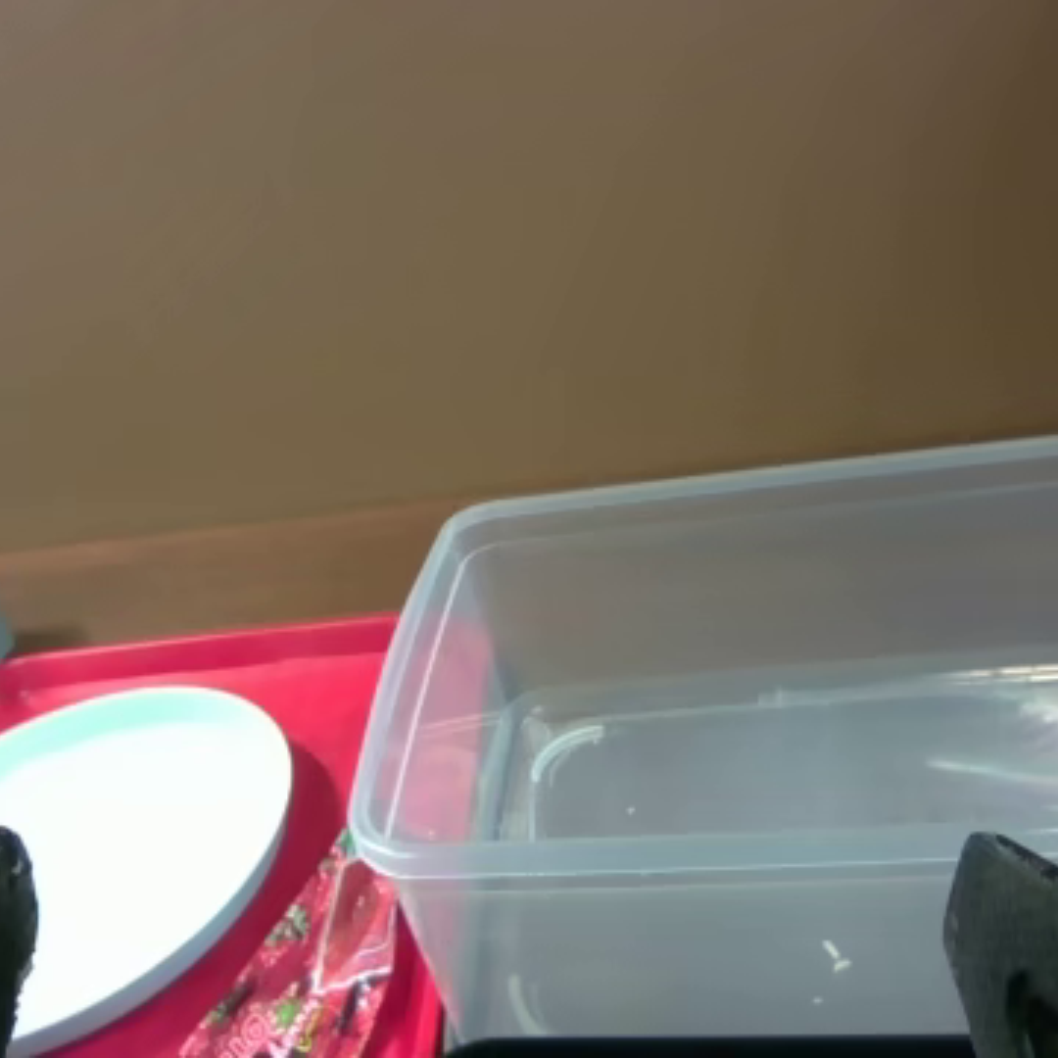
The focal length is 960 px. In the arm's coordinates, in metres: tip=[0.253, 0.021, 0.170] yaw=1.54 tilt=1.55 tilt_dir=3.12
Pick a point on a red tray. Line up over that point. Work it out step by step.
Red tray: at (307, 665)
Going straight down, the gripper lands: below the image
Error right in the image ≈ -0.126 m
Error up in the image ≈ 0.324 m
Image right, in the arm's axes = (cos(yaw), sin(yaw)) = (cos(1.54), sin(1.54)) = (0.031, 1.000)
Image up, in the arm's axes = (-sin(yaw), cos(yaw)) = (-1.000, 0.031)
Move = error right · image right + error up · image up = -0.126 · (0.031, 1.000) + 0.324 · (-1.000, 0.031) = (-0.328, -0.116) m
New position = tip + move = (0.253, 0.021) + (-0.328, -0.116) = (-0.075, -0.095) m
Length of the move = √((-0.328)² + (-0.116)²) = 0.348 m
Lined up before moving (within 0.02 m)? 0.348 ≥ 0.02, so no
